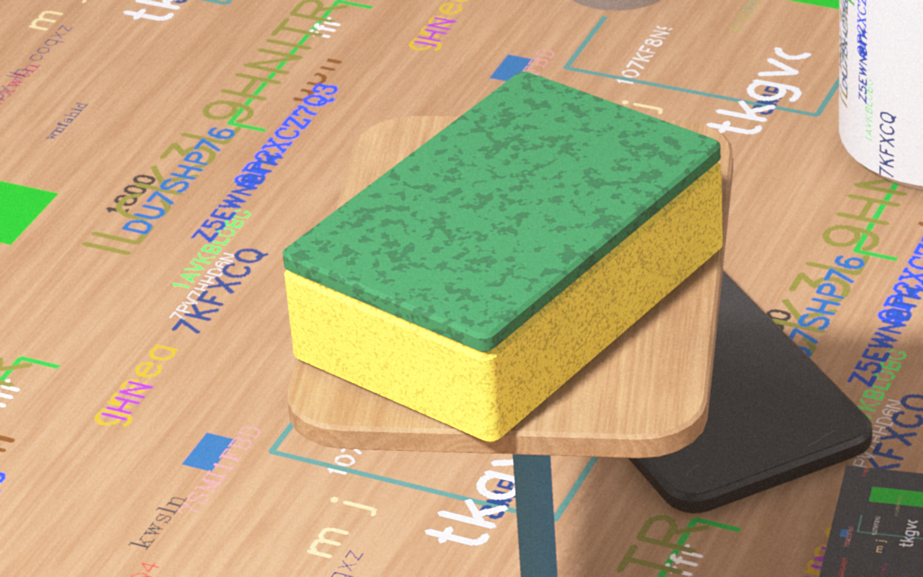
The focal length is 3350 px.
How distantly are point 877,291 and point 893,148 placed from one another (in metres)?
0.066

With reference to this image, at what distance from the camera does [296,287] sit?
89.5 cm

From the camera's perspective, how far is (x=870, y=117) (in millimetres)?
1243

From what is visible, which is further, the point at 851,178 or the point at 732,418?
the point at 851,178

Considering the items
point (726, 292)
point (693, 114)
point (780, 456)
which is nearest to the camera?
point (780, 456)

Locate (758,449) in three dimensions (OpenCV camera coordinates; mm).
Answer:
(100, 54, 1123)

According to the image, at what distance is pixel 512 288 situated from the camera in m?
0.872

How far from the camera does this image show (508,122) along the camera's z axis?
935 millimetres

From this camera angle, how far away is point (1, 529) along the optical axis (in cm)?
112.6

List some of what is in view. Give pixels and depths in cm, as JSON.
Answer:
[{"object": "sponge", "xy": [505, 253], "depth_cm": 88.5}]

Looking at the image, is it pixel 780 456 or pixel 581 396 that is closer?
pixel 581 396

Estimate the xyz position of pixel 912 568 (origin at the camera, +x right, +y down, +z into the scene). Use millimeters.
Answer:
(143, 89, 1061)

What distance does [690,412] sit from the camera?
884 mm

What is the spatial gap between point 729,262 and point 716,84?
0.121 meters

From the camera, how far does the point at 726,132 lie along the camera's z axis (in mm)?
1293

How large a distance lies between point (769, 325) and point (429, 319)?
0.333 m

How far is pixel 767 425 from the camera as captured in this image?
3.716 feet

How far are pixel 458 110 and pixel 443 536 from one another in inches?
10.14
